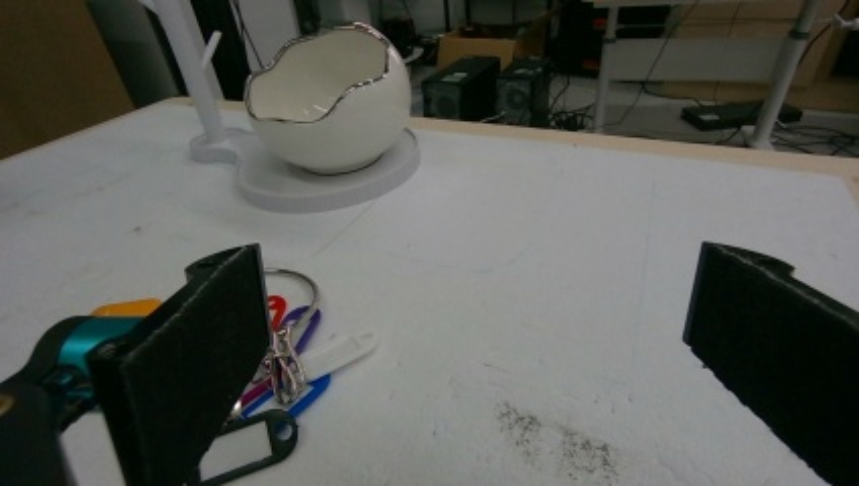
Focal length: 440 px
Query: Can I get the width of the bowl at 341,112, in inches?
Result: 5.0 inches.
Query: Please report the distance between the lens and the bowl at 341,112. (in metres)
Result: 0.314 metres.
